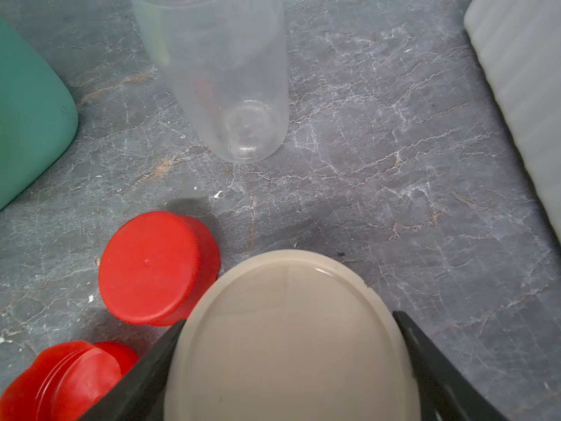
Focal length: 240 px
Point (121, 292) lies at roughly 14.6 centimetres from the camera.
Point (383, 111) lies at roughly 20.4 centimetres from the camera.
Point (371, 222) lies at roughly 17.7 centimetres from the camera.
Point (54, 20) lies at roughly 26.5 centimetres from the camera.
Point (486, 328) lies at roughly 15.3 centimetres from the camera.
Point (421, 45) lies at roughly 22.1 centimetres from the camera.
